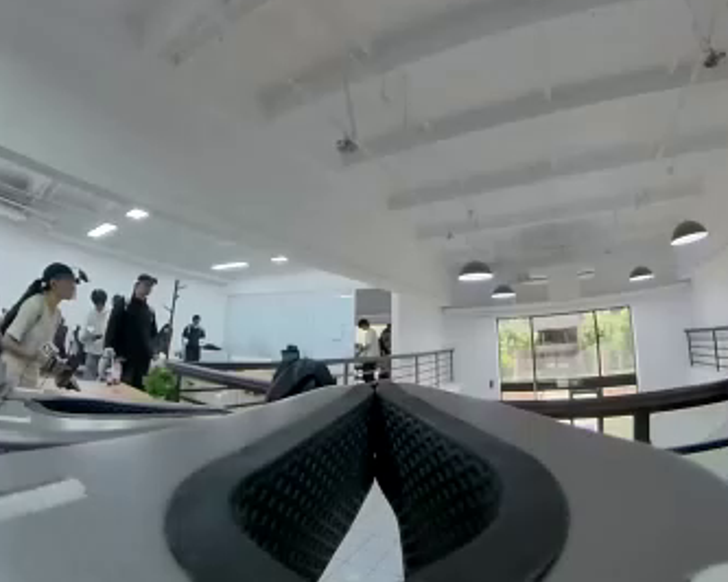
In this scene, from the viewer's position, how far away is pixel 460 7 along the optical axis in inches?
73.34

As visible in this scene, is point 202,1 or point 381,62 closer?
point 202,1

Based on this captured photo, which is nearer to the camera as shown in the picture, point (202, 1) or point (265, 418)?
point (265, 418)

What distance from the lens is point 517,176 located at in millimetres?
4068

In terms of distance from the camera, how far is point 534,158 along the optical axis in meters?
3.818

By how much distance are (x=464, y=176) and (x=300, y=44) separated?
2953 mm

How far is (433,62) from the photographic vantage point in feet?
8.018

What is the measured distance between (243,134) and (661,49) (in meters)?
4.273

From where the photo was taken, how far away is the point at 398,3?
6.052ft

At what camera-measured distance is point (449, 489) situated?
0.259 feet

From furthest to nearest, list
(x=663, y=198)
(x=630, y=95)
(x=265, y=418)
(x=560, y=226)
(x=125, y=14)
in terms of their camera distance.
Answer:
1. (x=560, y=226)
2. (x=663, y=198)
3. (x=630, y=95)
4. (x=125, y=14)
5. (x=265, y=418)

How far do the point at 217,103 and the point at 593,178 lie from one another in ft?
15.807

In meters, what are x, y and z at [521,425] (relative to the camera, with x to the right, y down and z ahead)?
(0.038, 0.034, 0.077)

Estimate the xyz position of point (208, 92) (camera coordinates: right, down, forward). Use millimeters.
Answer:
(-1495, -1792, 2575)

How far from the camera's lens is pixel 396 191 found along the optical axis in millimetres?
4912

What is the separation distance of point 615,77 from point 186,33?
403.8 centimetres

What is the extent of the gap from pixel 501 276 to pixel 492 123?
13.450 feet

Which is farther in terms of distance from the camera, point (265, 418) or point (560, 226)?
point (560, 226)

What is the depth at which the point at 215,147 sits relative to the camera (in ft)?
9.246

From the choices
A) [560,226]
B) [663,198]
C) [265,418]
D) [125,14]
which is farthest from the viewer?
[560,226]

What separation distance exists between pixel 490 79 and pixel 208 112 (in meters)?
2.790

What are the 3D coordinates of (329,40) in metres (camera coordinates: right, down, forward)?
(-0.305, -2.004, 2.179)

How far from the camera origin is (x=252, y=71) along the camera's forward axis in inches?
97.03
